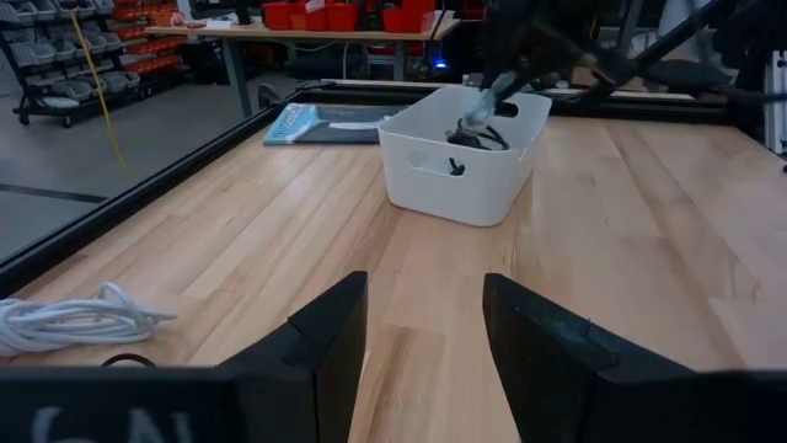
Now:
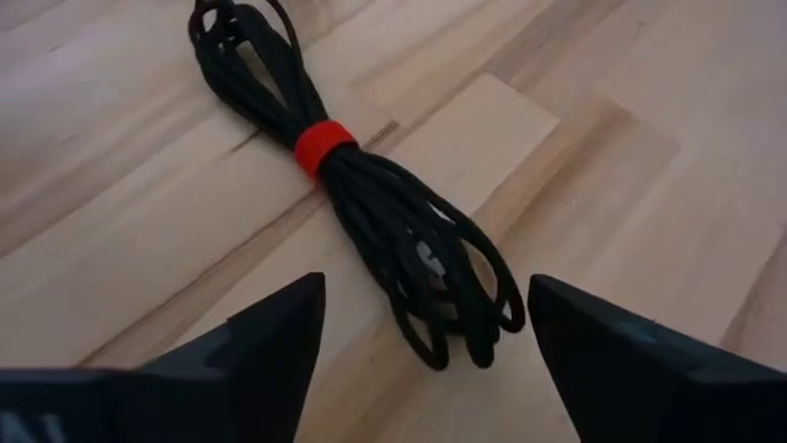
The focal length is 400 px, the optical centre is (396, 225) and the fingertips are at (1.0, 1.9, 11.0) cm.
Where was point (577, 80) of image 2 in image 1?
[371, 320]
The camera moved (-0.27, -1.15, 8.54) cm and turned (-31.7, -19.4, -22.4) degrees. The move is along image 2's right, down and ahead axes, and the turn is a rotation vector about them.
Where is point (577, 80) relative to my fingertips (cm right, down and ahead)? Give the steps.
In image 1: (371, 320)
Lens distortion: small
Corrected for the turn = (371, 320) rotated by (31.7, 19.4, 22.4) degrees = (520, 106)
Parallax in x = 520 − 577 = -57 px
Pixels from centre = 520 − 396 = 124 px
Depth = (focal length × move right − pixels from centre × move ahead) ÷ parallax = (400 × (-0.27) − 124 × 8.54) ÷ (-57) = (-108 − 1058.96) ÷ (-57) = -1166.96 ÷ (-57) = 20.5 cm
Right of the camera = (x − centre x) × depth ÷ focal length = (577 − 396) × 20.5 ÷ 400 = 9.3 cm
Down from the camera = (y − centre y) × depth ÷ focal length = (80 − 225) × 20.5 ÷ 400 = -7.4 cm
Offset = (right, down, depth) − fingertips = (9.3, -7.4, 20.5) − (1.0, 1.9, 11.0) = (8.3, -9.3, 9.5) cm
Between the fingers? no
